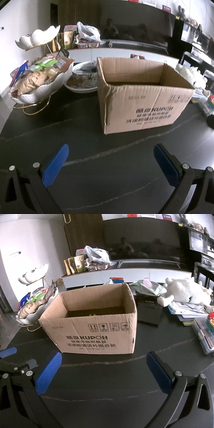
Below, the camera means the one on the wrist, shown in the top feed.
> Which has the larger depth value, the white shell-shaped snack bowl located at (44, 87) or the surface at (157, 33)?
the surface at (157, 33)
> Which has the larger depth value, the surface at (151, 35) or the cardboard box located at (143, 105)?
the surface at (151, 35)
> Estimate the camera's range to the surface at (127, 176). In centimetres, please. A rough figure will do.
18 centimetres
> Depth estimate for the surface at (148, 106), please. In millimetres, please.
197 millimetres
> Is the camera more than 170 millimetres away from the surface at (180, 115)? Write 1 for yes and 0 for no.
1
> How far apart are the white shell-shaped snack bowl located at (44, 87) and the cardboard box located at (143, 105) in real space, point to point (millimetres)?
246 millimetres
